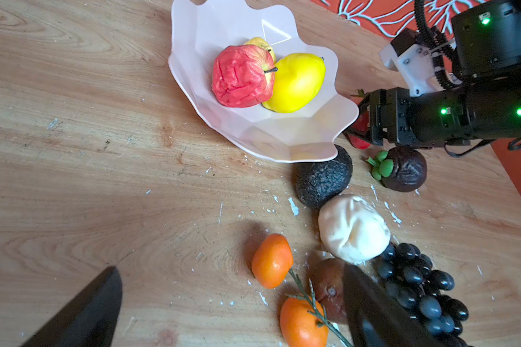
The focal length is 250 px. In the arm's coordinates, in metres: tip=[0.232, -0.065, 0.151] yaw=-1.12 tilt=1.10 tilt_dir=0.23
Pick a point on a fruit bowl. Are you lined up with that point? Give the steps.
Fruit bowl: at (273, 138)
Spot straight below the gripper: (158, 297)
Error right in the image ≈ 0.112 m
Error up in the image ≈ 0.157 m
Image right, in the arm's axes = (cos(yaw), sin(yaw)) = (cos(-1.12), sin(-1.12)) = (0.436, -0.900)
Image up, in the arm's axes = (-sin(yaw), cos(yaw)) = (0.900, 0.436)
Move = error right × image right + error up × image up = 0.112 × (0.436, -0.900) + 0.157 × (0.900, 0.436) = (0.190, -0.032) m
Target = tip + move = (0.232, -0.065) + (0.190, -0.032) = (0.422, -0.097) m
Length of the move = √(0.190² + (-0.032)²) = 0.193 m
Lined up (within 0.02 m)? 0.193 ≥ 0.02, so no
